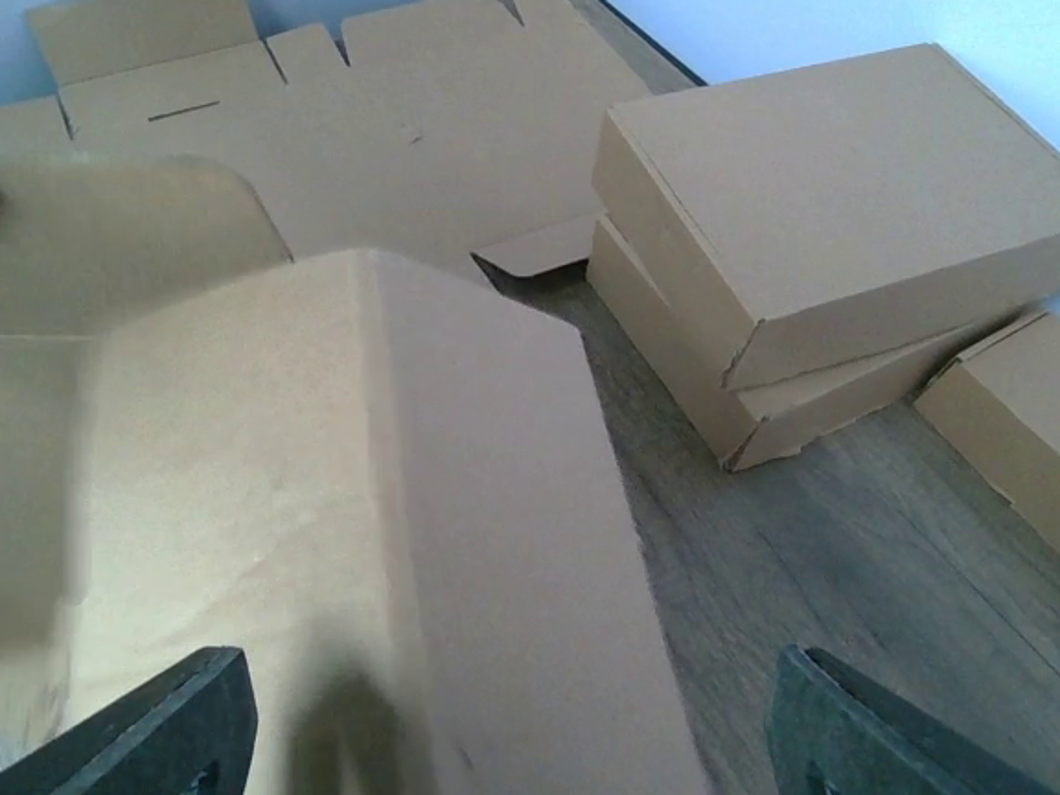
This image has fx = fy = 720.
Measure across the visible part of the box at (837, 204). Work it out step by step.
Actual span ≈ 26.8 cm
Opposite edges: (644, 258), (1049, 146)
Span in pixels = √((1049 - 644)² + (258 - 146)²) = 420 px
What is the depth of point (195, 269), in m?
0.159
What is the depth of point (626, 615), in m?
0.144
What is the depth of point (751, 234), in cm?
39.8
